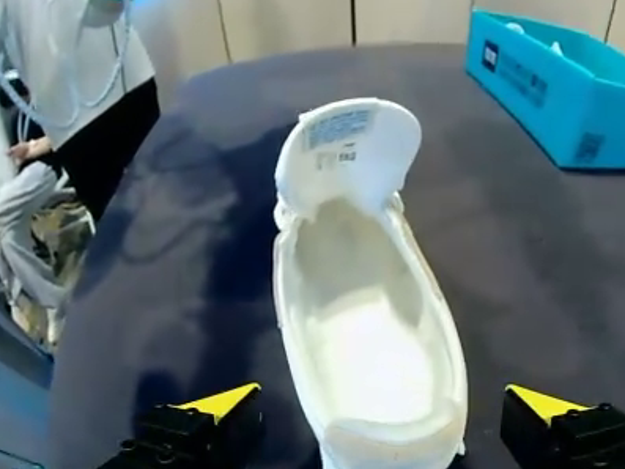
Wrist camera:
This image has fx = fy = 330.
### What is the depth value of the spot at pixel x=197, y=298? Use a full sentence.
The estimated depth of the spot at pixel x=197, y=298 from the camera is 29.5 cm.

### Can you tell me whether the spot at pixel x=482, y=197 or the spot at pixel x=172, y=331 is closer to the camera? Use a full sentence.
Of the spot at pixel x=482, y=197 and the spot at pixel x=172, y=331, the one in front from the camera's view is the spot at pixel x=172, y=331.

### How far is the spot at pixel x=123, y=279 located from the spot at pixel x=191, y=200? Use a full sentence.
Taking depth into account, the spot at pixel x=123, y=279 and the spot at pixel x=191, y=200 are 12.7 cm apart.

### Guess how far the spot at pixel x=191, y=200 is from the lens. Use a full sentence.
The spot at pixel x=191, y=200 appears at a camera distance of 39.8 cm.

### camera distance: the spot at pixel x=480, y=348 less than the spot at pixel x=123, y=279? Reply YES or NO.
YES

### Check whether the distance from the camera to the spot at pixel x=279, y=33 is below 70 cm. Reply YES or NO.
NO

